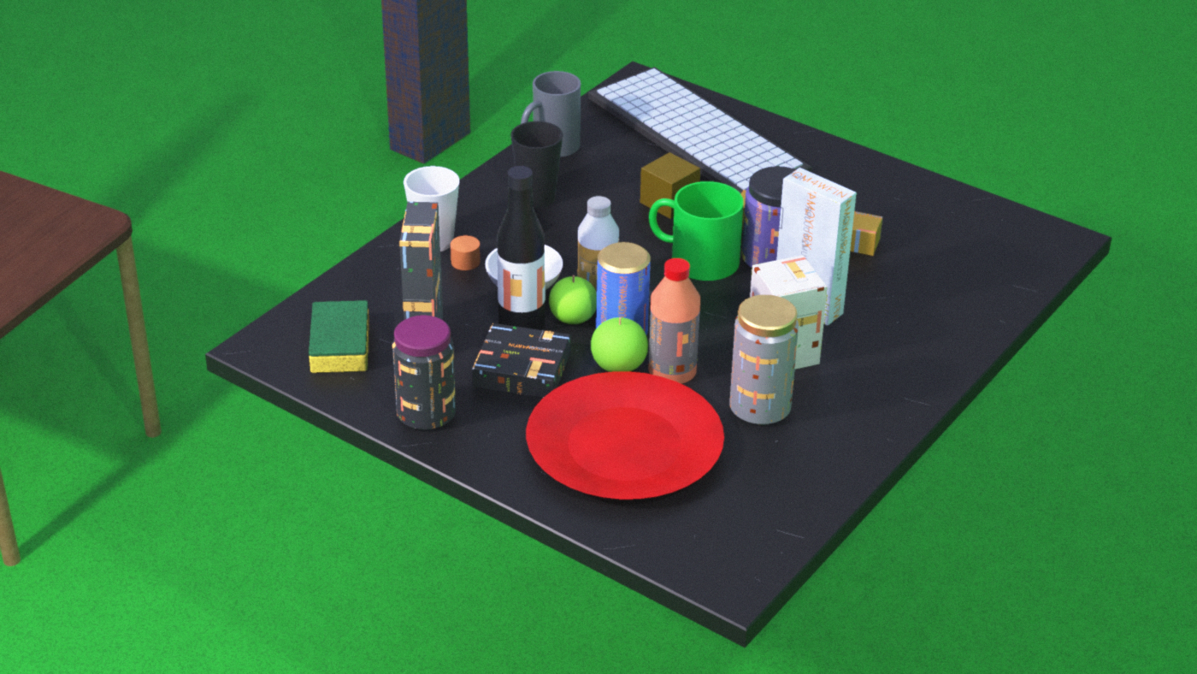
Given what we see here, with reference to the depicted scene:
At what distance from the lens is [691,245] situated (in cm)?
264.5

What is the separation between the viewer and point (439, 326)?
237.3 cm

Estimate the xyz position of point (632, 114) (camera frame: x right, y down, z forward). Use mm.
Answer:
(50, -331, 2980)

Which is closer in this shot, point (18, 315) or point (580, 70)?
point (18, 315)

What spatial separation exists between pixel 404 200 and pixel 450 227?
1.559m

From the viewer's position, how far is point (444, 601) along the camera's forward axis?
10.802 feet

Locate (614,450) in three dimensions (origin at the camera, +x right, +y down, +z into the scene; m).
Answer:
(0.019, 0.135, 2.387)

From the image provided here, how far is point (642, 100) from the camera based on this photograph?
9.887 feet

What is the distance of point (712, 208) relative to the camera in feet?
8.881

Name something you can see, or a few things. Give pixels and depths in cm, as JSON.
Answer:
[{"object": "cylinder", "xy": [465, 252], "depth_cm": 266.7}, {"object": "cup", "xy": [539, 156], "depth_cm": 274.6}]

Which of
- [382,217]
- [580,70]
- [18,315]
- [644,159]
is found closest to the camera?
[644,159]

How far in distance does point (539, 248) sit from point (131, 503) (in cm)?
128.5

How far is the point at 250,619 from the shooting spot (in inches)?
128.11

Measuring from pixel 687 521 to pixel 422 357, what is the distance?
365mm

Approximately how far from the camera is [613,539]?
2270 mm

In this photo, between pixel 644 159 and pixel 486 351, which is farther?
pixel 644 159

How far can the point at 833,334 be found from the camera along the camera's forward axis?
258.1cm

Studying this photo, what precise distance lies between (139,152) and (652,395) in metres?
2.246
